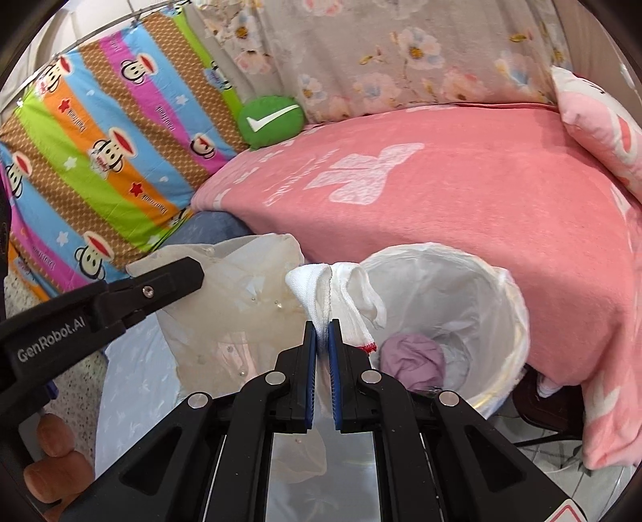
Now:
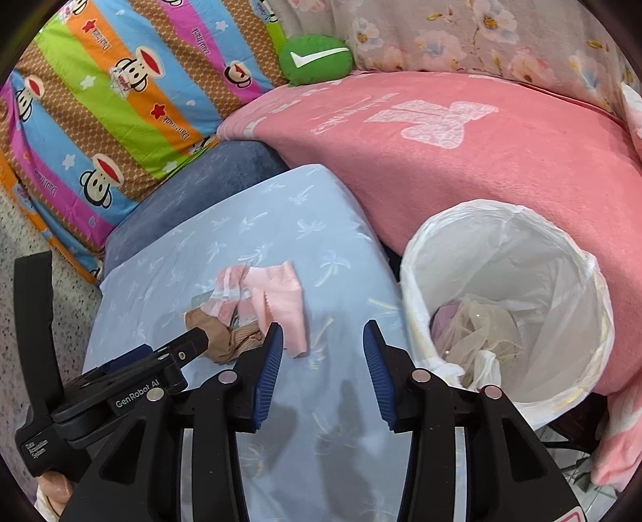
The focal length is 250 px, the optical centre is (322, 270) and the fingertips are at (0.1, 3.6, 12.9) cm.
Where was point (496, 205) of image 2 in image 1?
[404, 248]
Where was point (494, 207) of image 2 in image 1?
[402, 250]
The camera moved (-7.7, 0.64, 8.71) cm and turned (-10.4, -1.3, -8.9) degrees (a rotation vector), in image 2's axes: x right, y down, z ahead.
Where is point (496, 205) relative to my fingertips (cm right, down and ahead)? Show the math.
In image 1: (404, 248)
Lens distortion: too large to triangulate
Depth: about 24.0 cm
Right of the camera: about 20.9 cm
Down from the camera: about -7.8 cm
From the fingertips = (right, down, depth) - fingertips = (20.9, -7.8, 24.0) - (0.1, 3.6, 12.9) = (20.8, -11.4, 11.1) cm
Between the fingers? no
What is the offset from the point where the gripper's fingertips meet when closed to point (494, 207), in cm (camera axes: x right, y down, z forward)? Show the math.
In image 1: (402, 250)
Lens distortion: too large to triangulate
Depth: about 24.2 cm
Right of the camera: about 20.7 cm
Down from the camera: about -7.6 cm
From the fingertips = (right, down, depth) - fingertips = (20.7, -7.6, 24.2) - (0.1, 3.6, 12.9) = (20.6, -11.2, 11.3) cm
Between the fingers? no
